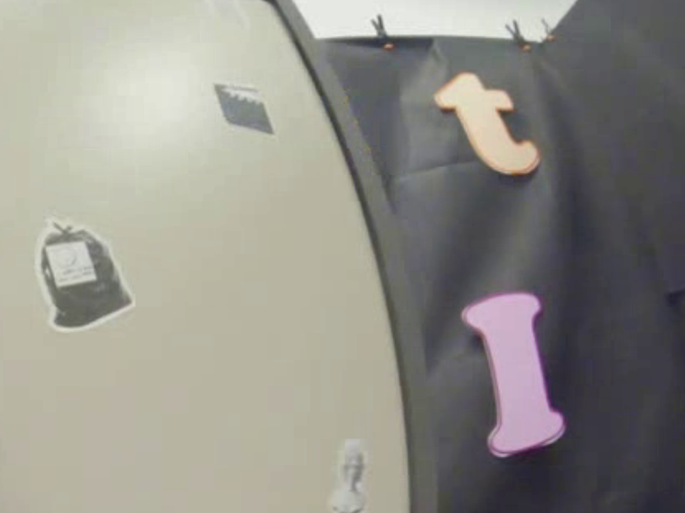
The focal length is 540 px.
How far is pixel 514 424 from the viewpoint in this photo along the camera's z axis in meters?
0.927

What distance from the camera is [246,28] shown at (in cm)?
42.4

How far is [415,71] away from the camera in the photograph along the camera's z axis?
126.0 centimetres

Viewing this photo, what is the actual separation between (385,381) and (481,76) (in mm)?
1129

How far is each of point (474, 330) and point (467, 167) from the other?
38.8 cm

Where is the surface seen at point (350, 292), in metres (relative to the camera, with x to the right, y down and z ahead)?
(0.006, 0.027, 0.368)

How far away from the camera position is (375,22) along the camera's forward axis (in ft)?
4.453

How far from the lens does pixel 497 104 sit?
1207mm

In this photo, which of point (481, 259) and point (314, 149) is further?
point (481, 259)

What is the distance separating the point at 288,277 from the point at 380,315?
0.091m

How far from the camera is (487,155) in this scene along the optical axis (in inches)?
45.17

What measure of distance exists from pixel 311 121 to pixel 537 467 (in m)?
0.841

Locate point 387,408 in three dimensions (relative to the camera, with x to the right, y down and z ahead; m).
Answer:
(0.036, 0.114, 0.359)

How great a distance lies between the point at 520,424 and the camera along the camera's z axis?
3.038 ft

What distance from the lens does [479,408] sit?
3.098 ft

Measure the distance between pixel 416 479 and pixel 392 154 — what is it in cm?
90.0

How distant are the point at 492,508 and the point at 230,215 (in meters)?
0.872

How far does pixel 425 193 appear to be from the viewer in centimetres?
110.8

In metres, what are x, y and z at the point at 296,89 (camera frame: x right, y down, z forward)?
(-0.025, -0.155, 0.427)
